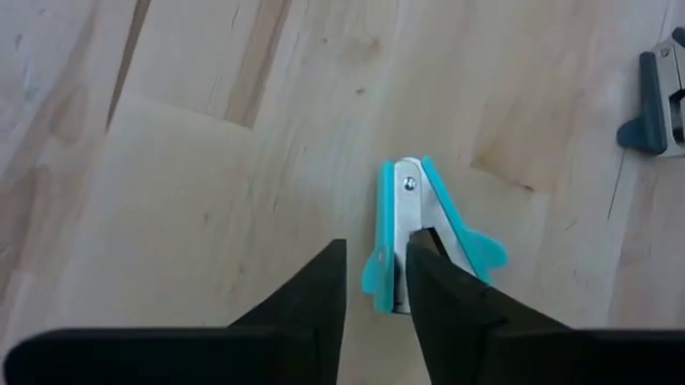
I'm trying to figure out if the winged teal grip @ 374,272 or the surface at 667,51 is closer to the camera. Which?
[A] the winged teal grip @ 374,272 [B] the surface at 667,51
A

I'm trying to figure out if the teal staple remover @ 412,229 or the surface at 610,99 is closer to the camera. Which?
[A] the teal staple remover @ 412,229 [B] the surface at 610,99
A

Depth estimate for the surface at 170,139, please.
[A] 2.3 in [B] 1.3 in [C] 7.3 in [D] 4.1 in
D

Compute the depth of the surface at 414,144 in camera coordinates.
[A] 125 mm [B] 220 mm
A

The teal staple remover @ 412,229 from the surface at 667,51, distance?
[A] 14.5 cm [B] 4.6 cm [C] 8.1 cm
A

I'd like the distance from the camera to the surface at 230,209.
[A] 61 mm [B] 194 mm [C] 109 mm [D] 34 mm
C

